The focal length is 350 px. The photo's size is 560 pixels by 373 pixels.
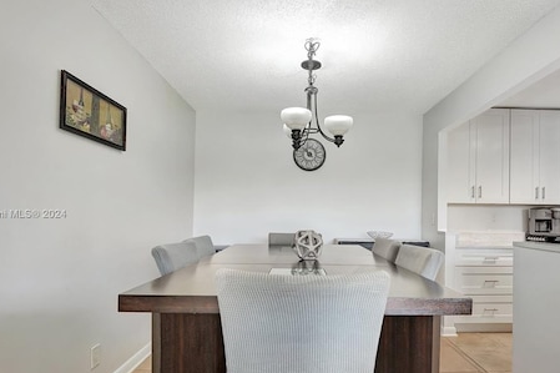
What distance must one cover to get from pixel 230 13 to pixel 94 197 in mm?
1372

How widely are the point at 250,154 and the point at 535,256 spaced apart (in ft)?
10.1

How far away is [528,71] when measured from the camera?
85.8 inches

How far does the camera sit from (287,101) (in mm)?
3841

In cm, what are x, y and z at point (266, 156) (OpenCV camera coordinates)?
(-15, -34, 425)

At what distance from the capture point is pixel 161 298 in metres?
1.05

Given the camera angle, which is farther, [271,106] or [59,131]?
[271,106]

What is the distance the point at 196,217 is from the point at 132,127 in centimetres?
171

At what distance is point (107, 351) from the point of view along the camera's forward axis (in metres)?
2.27

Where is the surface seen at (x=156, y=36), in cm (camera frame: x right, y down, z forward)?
(-83, -101, 254)

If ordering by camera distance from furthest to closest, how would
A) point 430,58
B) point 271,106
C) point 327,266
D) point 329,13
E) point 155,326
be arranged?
1. point 271,106
2. point 430,58
3. point 329,13
4. point 327,266
5. point 155,326

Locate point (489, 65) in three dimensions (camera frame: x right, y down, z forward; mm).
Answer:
(1631, -930, 2658)

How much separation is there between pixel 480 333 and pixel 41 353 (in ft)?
12.0

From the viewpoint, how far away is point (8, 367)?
152cm

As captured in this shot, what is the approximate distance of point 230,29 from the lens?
2.38 metres

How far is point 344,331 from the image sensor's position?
843 mm

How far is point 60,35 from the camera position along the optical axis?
6.32ft

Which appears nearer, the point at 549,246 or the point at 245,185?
the point at 549,246

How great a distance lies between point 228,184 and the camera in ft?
14.0

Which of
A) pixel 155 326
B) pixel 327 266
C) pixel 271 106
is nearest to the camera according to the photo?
pixel 155 326

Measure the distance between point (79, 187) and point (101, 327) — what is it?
0.89 m

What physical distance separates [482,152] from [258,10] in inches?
114

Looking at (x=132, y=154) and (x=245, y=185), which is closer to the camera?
(x=132, y=154)
